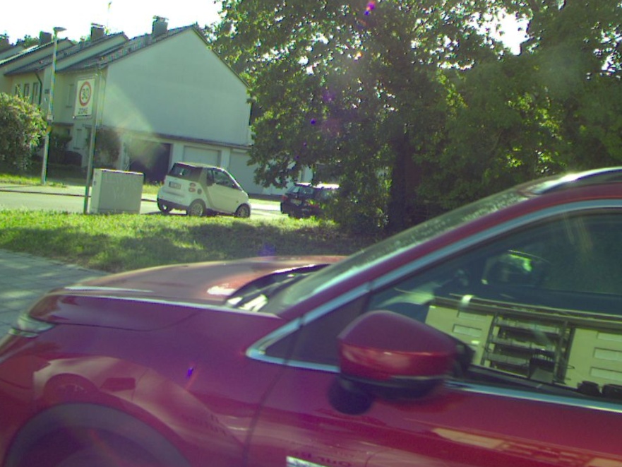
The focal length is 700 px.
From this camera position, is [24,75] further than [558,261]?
Yes

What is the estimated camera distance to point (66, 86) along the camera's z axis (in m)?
44.7

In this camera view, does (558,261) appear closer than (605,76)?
Yes

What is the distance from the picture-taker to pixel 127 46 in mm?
45292

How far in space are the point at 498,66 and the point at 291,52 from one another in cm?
668

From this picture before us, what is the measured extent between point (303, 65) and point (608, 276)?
15.2 meters

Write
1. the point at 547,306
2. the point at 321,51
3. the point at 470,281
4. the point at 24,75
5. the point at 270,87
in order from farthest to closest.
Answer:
the point at 24,75 → the point at 270,87 → the point at 321,51 → the point at 547,306 → the point at 470,281

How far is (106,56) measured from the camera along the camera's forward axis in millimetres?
43354

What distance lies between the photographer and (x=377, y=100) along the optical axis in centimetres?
1280

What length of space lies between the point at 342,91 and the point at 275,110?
1827 millimetres

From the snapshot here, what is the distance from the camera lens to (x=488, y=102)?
9.99 metres

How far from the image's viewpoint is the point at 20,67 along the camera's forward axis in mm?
50229

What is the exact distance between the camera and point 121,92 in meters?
39.9

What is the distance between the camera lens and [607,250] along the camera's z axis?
5.37 feet

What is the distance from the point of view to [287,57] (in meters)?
17.3

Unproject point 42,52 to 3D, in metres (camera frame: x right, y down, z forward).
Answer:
(-20.31, -13.16, 51.07)

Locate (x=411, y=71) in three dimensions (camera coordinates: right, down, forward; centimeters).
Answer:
(223, -348, 1544)

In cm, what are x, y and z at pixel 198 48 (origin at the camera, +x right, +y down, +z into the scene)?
(-704, -1110, 4267)

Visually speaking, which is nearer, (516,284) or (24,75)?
(516,284)

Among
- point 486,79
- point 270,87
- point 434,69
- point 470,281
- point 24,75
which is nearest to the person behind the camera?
point 470,281

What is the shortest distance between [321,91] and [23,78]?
129 feet

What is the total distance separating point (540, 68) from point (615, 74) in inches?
91.6

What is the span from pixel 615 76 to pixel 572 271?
1097 cm
